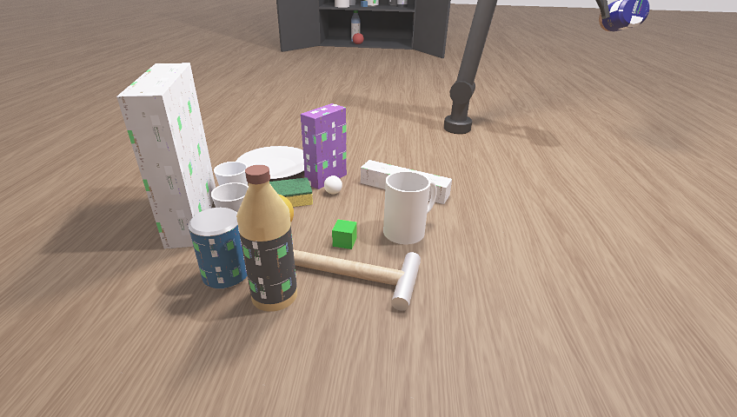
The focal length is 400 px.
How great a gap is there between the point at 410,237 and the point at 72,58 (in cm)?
206.3

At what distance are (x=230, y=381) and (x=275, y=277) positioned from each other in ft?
0.461

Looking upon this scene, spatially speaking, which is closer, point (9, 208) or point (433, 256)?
point (433, 256)

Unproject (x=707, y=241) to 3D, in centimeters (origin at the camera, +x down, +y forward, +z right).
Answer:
(6.2, 77.1, 64.8)

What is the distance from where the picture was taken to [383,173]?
35.23 inches

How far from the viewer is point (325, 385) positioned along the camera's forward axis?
49.7 cm

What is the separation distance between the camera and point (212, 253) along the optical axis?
591 millimetres

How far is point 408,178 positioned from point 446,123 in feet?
1.730

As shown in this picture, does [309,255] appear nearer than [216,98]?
Yes

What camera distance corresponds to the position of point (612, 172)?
1.013 m

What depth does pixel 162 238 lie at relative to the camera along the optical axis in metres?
0.704

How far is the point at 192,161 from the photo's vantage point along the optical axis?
717mm

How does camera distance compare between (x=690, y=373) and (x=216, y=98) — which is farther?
(x=216, y=98)

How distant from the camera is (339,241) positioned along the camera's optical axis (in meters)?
0.723

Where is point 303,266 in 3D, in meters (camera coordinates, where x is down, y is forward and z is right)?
(0.096, 0.671, -0.108)

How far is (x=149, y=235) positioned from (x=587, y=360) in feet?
2.437

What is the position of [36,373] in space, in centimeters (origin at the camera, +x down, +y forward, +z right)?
(20.5, 50.2, -41.2)

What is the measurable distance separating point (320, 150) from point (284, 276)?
367 millimetres

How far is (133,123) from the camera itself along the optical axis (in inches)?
23.41

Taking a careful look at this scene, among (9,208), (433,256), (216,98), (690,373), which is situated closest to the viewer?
(690,373)

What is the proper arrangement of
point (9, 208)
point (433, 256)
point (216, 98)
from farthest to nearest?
point (216, 98)
point (9, 208)
point (433, 256)

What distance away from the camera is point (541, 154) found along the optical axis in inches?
43.25

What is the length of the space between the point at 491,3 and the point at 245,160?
2.417ft
